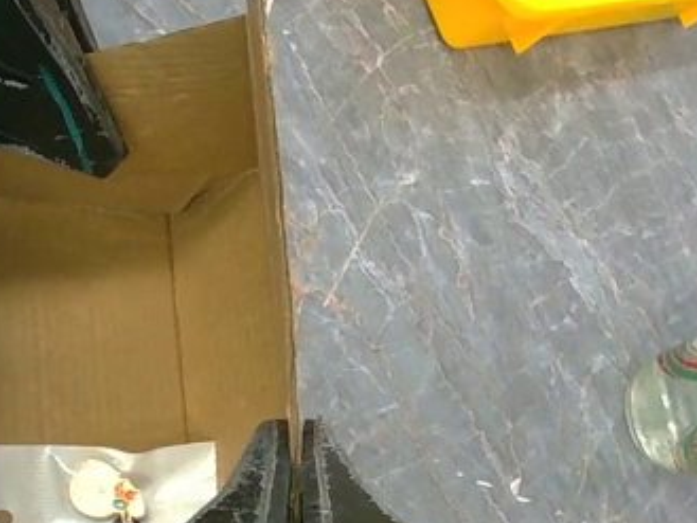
does the camera sit more than 60 cm from pixel x=397, y=481
Yes or no? No
Of pixel x=445, y=39 and pixel x=498, y=477, which sits deeper in the scene? Tell me briefly. Probably pixel x=445, y=39.
What's the straight distance from pixel x=460, y=49 over to pixel x=683, y=1? [cm] Roughly is fine. Tell me briefly. approx 15 cm
Which one's further back, pixel x=683, y=1 or pixel x=236, y=56? Tell me briefly. It's pixel x=683, y=1.
distance camera pixel x=460, y=49
[cm] Roughly is fine. Tell me briefly. 42 cm.
How far away from the viewer does pixel x=526, y=155 sit? [cm] Roughly is fine. Tell me briefly. Depth: 42 cm.
